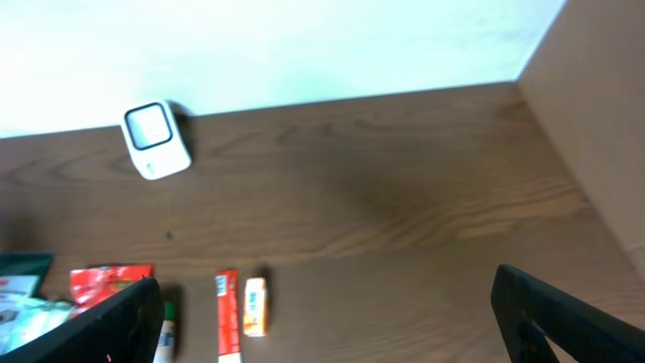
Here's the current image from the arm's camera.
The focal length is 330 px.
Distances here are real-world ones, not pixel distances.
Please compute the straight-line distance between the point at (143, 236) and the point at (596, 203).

81.7 centimetres

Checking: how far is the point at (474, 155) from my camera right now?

65.6 centimetres

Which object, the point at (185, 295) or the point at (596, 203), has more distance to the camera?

the point at (596, 203)

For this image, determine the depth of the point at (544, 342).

8.1 centimetres

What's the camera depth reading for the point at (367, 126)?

69.5 centimetres

